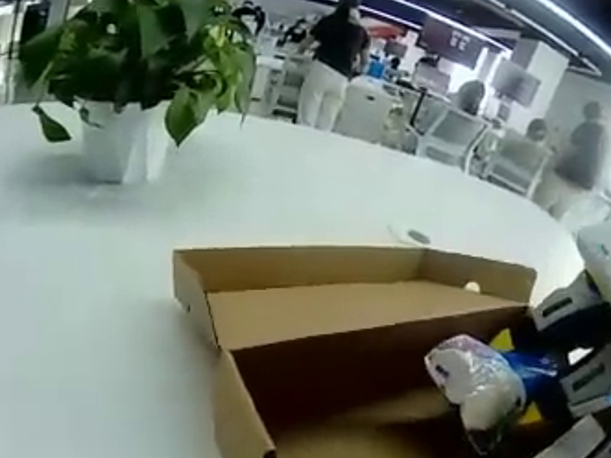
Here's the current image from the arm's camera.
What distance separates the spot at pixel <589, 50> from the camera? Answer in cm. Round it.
379

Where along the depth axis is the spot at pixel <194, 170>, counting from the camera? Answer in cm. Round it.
63

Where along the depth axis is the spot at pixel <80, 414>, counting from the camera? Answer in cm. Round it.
22

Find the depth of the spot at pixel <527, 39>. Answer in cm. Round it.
453

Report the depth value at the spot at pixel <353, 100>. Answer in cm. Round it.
291

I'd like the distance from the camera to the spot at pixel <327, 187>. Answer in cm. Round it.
70

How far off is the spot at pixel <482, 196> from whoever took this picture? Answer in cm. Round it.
98

